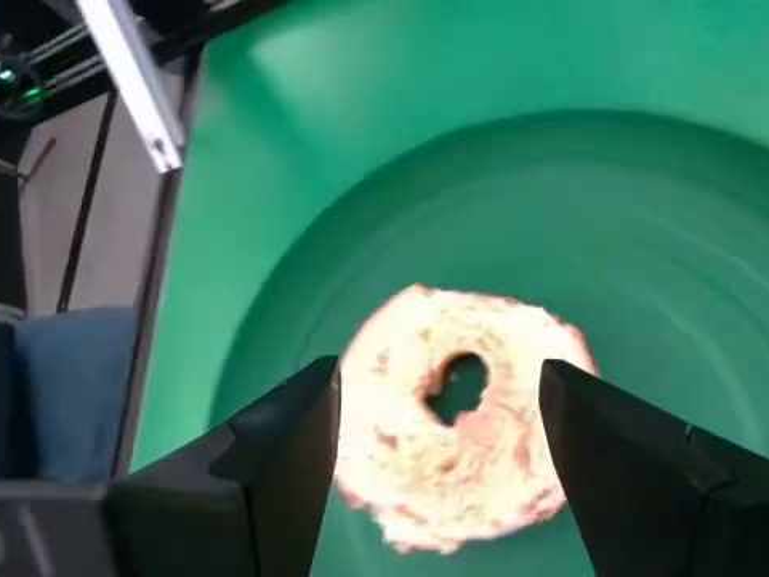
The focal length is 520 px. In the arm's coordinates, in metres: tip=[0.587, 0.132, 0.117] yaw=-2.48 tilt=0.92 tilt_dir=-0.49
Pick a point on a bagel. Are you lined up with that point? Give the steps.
Bagel: at (455, 420)
Spot straight below the gripper: (531, 437)
Gap right in the picture ≈ -0.026 m
Gap up in the picture ≈ 0.007 m
Picture right, in the arm's axes = (cos(yaw), sin(yaw)) = (cos(-2.48), sin(-2.48)) = (-0.789, -0.614)
Picture up, in the arm's axes = (-sin(yaw), cos(yaw)) = (0.614, -0.789)
Move = gap right × picture right + gap up × picture up = -0.026 × (-0.789, -0.614) + 0.007 × (0.614, -0.789) = (0.025, 0.010) m
Goal = tip + move = (0.587, 0.132) + (0.025, 0.010) = (0.612, 0.142) m
Length of the move = √(0.025² + 0.010²) = 0.027 m
Lined up (within 0.02 m)? 0.027 ≥ 0.02, so no
